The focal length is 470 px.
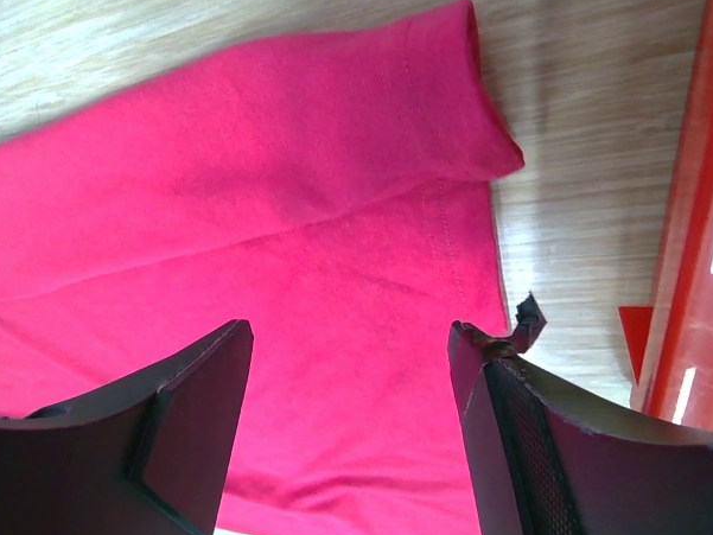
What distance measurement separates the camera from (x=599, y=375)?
0.194m

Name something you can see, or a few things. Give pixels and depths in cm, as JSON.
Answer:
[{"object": "counter", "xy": [592, 107], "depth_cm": 13.9}, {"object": "bin", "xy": [686, 227], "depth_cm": 7.7}]

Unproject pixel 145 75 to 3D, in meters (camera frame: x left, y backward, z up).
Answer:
(0.079, -0.173, 0.072)

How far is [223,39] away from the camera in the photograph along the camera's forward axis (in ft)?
0.516

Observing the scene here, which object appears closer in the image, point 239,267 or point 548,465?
point 548,465

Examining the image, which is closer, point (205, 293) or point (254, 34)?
point (254, 34)

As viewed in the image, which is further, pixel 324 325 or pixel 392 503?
pixel 392 503

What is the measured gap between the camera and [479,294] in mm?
187

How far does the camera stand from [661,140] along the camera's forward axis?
138 mm

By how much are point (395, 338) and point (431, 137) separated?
0.105 meters

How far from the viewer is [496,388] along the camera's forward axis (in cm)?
10.1

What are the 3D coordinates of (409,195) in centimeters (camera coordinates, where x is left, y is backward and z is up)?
(-1.9, -17.0, 2.6)

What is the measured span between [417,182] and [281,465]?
0.771 feet

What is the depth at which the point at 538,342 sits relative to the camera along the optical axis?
0.634ft

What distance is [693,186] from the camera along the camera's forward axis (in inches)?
2.97

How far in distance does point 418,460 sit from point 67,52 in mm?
259

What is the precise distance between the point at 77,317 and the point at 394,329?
0.193 meters

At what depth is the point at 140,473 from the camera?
7.4 centimetres
